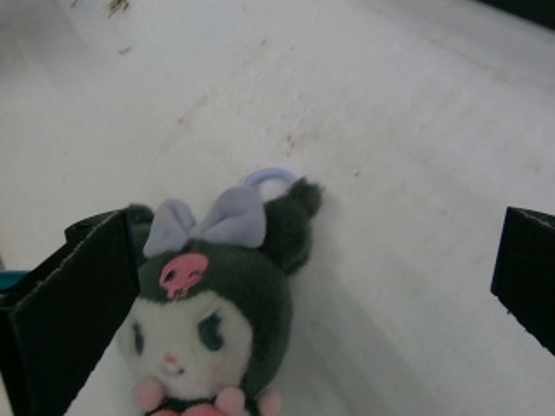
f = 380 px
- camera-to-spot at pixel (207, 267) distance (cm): 13
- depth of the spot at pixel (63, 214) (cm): 23
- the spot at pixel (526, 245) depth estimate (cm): 8
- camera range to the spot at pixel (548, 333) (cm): 8
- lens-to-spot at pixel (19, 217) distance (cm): 24
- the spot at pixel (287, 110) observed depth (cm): 20
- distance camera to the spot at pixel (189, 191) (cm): 20
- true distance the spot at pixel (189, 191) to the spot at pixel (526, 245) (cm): 16
